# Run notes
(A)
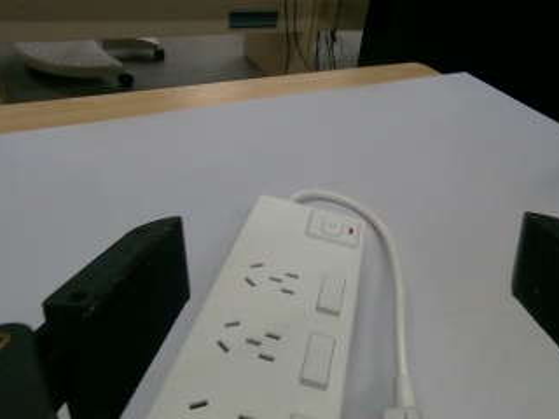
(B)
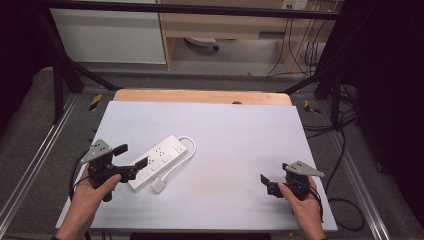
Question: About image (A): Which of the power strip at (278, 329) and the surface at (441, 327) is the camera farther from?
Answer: The surface at (441, 327).

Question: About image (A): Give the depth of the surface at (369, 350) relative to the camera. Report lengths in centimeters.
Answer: 23.2 centimetres.

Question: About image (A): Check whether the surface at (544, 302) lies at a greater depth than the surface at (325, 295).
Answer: No.

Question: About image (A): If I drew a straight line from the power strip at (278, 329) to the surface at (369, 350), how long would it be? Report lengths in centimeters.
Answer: 6.4 centimetres.

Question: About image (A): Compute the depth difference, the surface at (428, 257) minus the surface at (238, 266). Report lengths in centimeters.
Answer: 5.6 centimetres.

